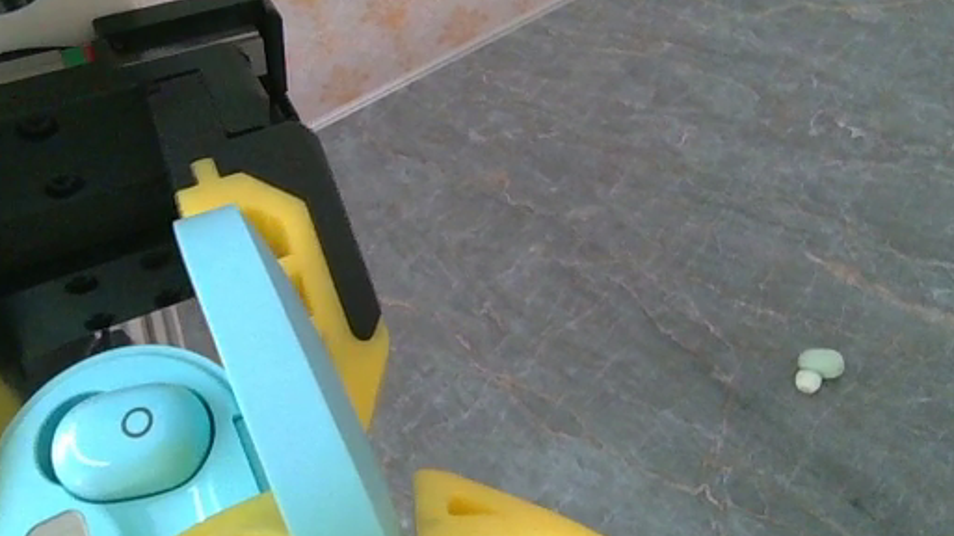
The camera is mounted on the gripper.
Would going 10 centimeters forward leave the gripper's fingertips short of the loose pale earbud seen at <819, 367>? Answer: Yes
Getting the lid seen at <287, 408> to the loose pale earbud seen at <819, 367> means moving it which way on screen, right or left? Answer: Right
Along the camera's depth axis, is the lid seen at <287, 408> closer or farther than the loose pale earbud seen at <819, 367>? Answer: Closer
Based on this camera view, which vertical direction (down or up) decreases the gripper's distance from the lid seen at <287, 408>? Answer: Up
